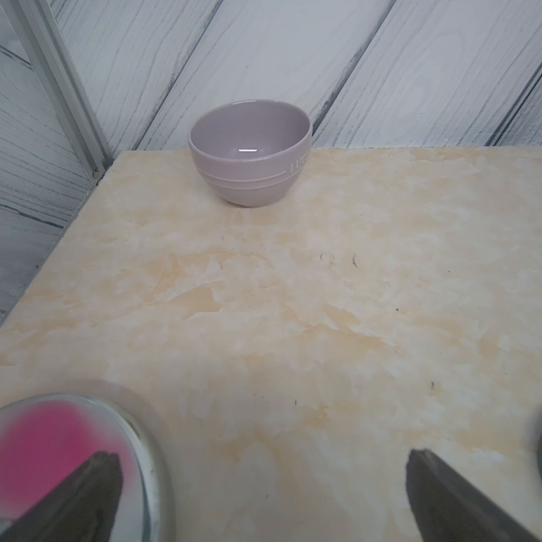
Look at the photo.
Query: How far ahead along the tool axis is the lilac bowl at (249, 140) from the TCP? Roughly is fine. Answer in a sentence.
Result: Counting only the direction the gripper points, the lilac bowl is ahead of the jaw tips by 11 inches.
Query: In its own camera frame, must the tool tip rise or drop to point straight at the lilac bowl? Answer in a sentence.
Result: For the jaws to point directly at the lilac bowl, the camera frame direction is up.
